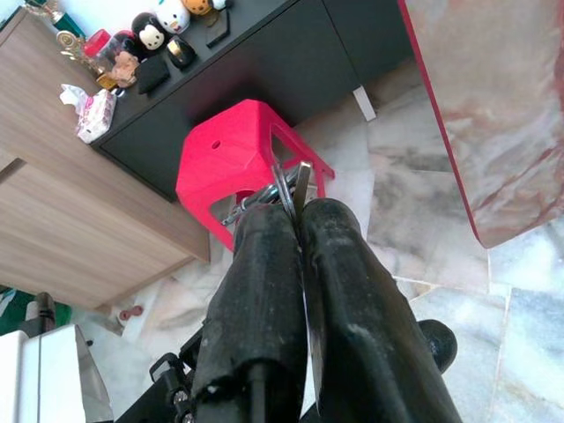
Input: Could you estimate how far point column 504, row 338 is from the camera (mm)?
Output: about 747 mm
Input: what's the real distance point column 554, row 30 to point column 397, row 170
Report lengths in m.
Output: about 0.724 m
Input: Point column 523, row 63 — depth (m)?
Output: about 0.388 m
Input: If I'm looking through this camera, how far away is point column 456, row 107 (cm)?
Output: about 41.1 cm
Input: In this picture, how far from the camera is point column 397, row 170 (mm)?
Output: about 1085 mm
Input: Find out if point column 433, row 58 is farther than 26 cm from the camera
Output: yes
